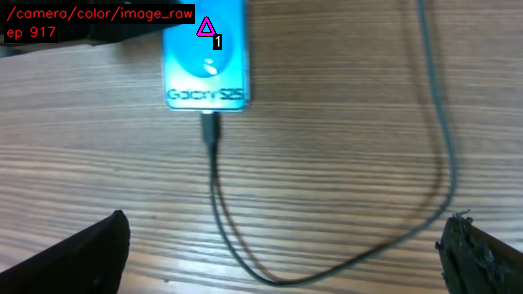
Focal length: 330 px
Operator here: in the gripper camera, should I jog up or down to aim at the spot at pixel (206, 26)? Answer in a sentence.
The gripper should go up.
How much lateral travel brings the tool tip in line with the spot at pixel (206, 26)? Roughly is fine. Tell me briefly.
6 cm to the left, roughly.
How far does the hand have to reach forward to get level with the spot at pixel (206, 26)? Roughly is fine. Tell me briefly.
About 18 cm.
